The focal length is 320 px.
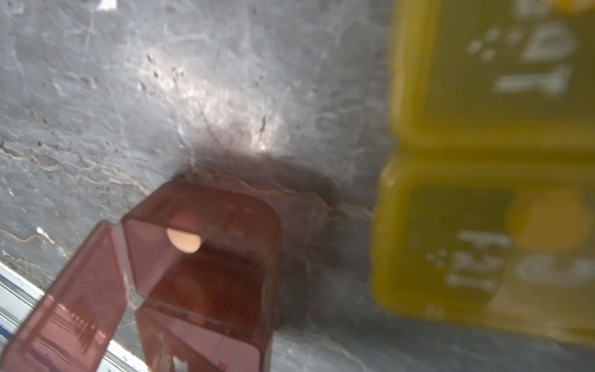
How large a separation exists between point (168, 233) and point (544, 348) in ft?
0.310

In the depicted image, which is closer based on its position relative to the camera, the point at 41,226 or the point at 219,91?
the point at 219,91

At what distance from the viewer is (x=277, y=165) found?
0.268 feet

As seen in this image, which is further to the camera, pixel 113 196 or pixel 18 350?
pixel 113 196

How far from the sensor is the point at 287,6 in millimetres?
67

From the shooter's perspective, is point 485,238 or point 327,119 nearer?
point 485,238

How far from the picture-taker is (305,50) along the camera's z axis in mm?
70

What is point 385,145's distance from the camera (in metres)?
0.076

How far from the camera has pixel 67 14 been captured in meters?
0.073

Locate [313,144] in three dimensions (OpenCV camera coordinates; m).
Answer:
(0.003, -0.009, 0.078)

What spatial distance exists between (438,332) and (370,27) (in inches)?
2.90

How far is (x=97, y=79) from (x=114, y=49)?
0.034 ft

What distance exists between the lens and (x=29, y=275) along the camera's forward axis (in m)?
0.126

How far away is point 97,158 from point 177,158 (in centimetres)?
2.9

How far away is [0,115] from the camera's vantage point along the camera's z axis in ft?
0.295

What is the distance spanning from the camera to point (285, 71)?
7.2 centimetres

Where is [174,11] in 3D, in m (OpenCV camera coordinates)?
(-0.028, -0.036, 0.070)
